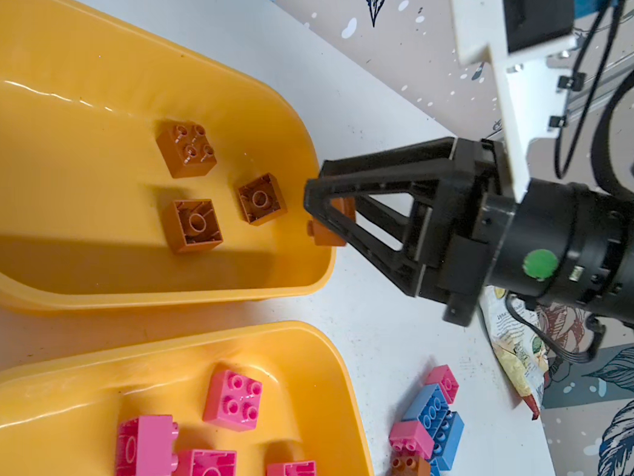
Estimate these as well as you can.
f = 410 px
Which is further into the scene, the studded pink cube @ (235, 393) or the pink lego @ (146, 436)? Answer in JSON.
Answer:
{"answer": "studded pink cube"}
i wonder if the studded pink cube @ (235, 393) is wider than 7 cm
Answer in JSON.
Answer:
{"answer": false}
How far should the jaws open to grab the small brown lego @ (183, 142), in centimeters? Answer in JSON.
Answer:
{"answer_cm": 3.6}
